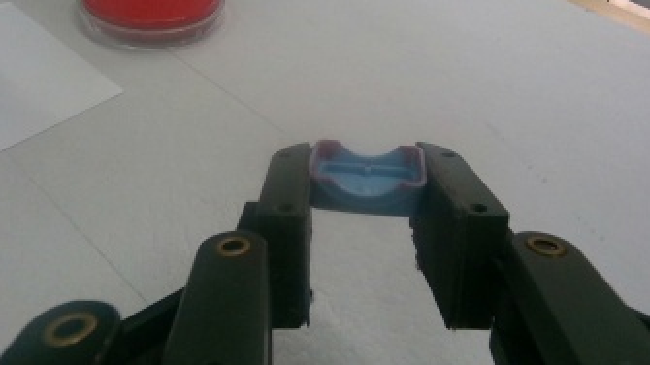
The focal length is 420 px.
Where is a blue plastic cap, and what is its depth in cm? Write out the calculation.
Position in the image: (367, 177)
Edge pixels: (310, 174), (426, 182)
Size in the image = sqrt((426 - 310)**2 + (182 - 174)**2) = 116 px
Actual size ~ 2.3 cm
Distance = focal length * actual size / size in the image = 420 * 2.3 / 116 = 8.3 cm
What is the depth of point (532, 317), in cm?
5.7
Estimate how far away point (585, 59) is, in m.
0.294
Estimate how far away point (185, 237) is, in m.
0.156
